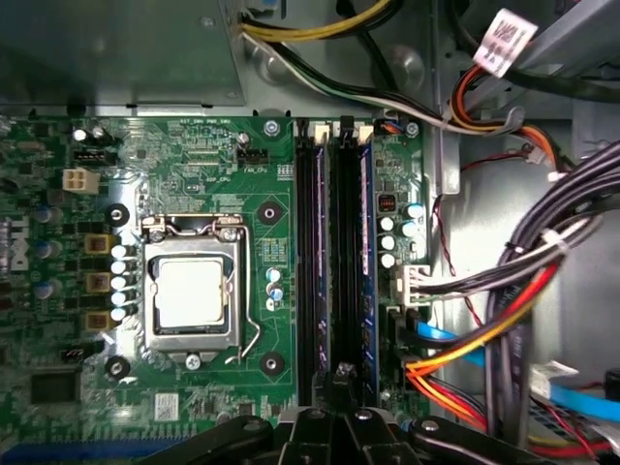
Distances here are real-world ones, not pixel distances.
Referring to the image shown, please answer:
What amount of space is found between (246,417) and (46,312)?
0.455ft

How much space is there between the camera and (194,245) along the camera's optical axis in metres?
0.186

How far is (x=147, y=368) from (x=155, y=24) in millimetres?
150

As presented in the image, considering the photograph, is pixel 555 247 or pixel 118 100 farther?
pixel 118 100

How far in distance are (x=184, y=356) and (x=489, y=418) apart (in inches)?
5.34

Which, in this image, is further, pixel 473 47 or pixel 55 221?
pixel 55 221

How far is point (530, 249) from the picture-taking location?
0.498 ft

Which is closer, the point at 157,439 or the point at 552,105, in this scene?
the point at 157,439

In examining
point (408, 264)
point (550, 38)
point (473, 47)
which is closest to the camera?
point (550, 38)

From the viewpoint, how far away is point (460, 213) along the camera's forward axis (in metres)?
0.216

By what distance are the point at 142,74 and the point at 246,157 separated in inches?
2.26

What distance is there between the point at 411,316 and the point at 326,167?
0.266ft

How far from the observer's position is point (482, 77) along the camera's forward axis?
164 mm

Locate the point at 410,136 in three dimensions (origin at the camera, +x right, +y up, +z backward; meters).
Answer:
(0.053, 0.053, -0.199)

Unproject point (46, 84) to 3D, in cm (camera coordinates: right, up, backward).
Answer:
(-12.1, 7.1, -17.5)

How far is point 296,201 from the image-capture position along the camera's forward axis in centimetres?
19.3

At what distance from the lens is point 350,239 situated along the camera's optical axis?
0.614 ft

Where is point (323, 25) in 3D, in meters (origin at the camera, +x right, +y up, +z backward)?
(0.008, 0.117, -0.209)

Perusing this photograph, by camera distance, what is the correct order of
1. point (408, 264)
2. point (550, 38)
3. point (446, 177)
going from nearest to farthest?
point (550, 38)
point (408, 264)
point (446, 177)

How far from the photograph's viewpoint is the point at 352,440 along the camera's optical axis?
0.096m

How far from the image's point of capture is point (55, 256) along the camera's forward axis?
185 millimetres

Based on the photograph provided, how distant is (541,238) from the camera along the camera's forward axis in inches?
5.94

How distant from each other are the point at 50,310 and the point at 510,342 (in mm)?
207
